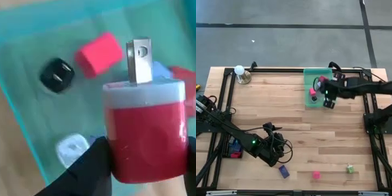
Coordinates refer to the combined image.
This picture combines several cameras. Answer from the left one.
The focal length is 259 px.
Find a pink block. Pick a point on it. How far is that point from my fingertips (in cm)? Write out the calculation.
Where the fingertips would meet: at (152, 146), depth ~ 10.9 cm
Pink block: at (98, 53), depth ~ 26.0 cm
Ahead = object depth - fingertip depth = 26.0 - 10.9 = 15.1 cm
Right of the fingertips ~ -4.0 cm
Down from the fingertips ~ -6.8 cm
Distance = sqrt(ahead**2 + right**2 + down**2) = sqrt(15.1**2 + (-4.0)**2 + (-6.8)**2) = 17.0 cm
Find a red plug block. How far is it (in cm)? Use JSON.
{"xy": [145, 131], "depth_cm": 8.8}
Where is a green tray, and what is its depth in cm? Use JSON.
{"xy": [3, 47], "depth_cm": 25.5}
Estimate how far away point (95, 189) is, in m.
0.07
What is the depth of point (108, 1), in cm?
27.5
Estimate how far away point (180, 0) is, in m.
0.35
